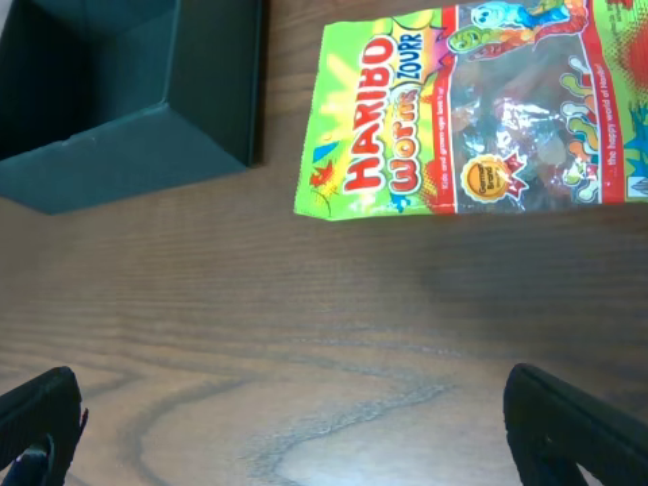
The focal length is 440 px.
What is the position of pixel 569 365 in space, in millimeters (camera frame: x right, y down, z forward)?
(110, 55, 208)

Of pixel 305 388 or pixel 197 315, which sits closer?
pixel 305 388

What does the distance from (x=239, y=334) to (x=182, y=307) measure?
48mm

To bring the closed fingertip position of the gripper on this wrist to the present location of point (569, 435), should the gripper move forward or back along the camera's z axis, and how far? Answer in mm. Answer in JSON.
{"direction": "back", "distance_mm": 18}

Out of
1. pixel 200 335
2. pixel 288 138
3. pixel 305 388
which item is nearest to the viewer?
pixel 305 388

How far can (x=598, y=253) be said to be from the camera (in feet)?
0.72

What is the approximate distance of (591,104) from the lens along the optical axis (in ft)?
0.70

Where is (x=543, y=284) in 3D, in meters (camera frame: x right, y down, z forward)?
(0.106, 0.020, 0.222)

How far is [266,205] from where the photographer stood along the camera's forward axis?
288mm

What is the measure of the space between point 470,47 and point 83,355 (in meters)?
0.33

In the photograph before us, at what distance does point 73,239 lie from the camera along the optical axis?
0.34m

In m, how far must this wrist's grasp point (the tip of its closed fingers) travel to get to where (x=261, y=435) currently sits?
0.17

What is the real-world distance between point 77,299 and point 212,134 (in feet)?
0.57

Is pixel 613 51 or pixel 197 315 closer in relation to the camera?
pixel 613 51

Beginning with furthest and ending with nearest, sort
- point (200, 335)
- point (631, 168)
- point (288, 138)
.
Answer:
point (288, 138) > point (200, 335) > point (631, 168)

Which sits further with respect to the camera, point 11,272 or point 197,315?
point 11,272

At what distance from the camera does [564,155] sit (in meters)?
0.22

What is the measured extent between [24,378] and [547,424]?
0.36 meters

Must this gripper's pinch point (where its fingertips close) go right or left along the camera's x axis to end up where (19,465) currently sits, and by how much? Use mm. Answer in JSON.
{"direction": "left", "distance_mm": 50}

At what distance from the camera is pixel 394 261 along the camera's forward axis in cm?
24.9

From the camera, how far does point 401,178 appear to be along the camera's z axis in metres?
0.24

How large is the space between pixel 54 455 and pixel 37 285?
1.032ft

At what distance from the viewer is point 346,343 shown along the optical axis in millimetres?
244

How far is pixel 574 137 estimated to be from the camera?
0.704ft

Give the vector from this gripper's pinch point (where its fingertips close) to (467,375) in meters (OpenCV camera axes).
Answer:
(0.078, 0.030, 0.125)

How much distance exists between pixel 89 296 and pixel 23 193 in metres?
0.09

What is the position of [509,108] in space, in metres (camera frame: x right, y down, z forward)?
(0.093, -0.068, 0.229)
